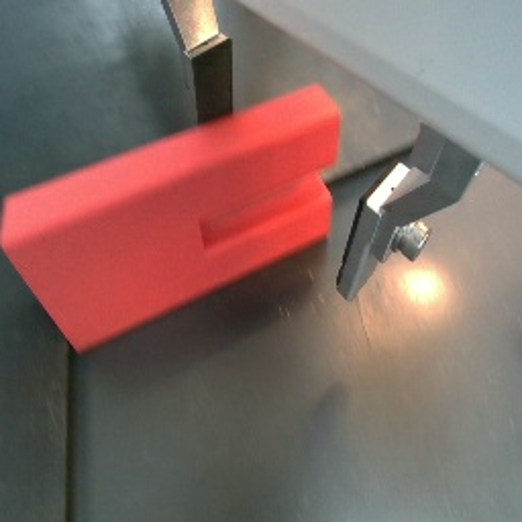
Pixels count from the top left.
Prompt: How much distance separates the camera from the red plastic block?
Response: 5.5in

